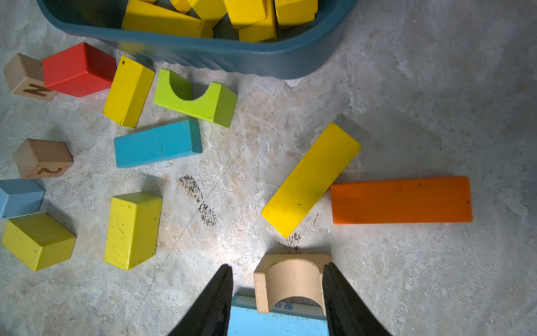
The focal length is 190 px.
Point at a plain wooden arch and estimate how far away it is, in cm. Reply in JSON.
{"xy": [288, 275], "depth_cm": 15.5}
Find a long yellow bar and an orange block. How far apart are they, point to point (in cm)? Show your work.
Long yellow bar: pixel (334, 148), depth: about 14.4 cm
Orange block: pixel (435, 200), depth: about 13.0 cm
Difference across the image: about 7.3 cm
Depth difference = 14.4 - 13.0 = 1.4 cm
Total distance = sqrt(difference across the image^2 + depth difference^2) = sqrt(7.3^2 + 1.4^2) = 7.4 cm
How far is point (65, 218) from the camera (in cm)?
22.0
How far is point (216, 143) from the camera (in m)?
0.18
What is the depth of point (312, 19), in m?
0.16
